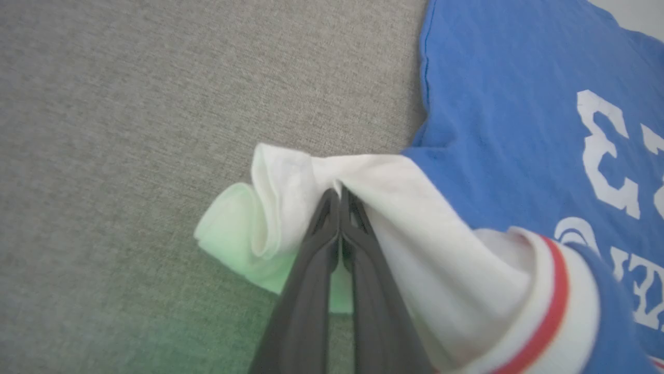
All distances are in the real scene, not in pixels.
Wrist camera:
Prompt: how far apart pixel x=92, y=138 and pixel x=583, y=188
Response: ~24.1 cm

Prompt: How far away does pixel x=289, y=109 sit from the point where this was shot?
Response: ~10.9 cm

Prompt: depth from camera for pixel x=583, y=188
Response: ~14.1 cm

Prompt: Pixel x=92, y=138 is less than 4 cm from camera, true? (yes/no)
Response: no

